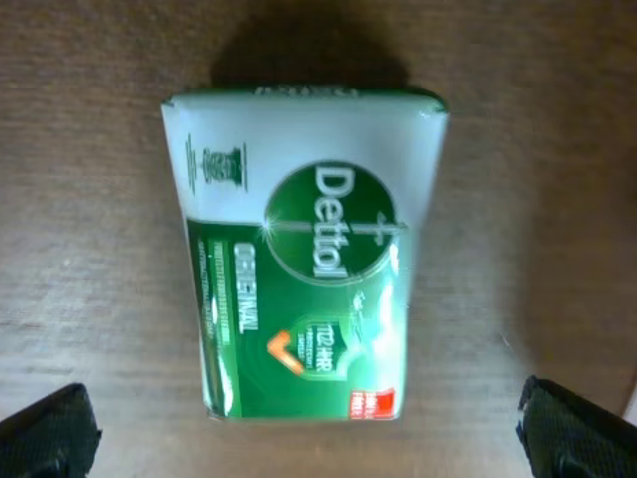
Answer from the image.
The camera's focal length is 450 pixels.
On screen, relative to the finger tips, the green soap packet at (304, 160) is higher.
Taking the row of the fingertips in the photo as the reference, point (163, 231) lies above it.
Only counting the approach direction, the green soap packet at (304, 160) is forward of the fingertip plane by 1.5 cm.
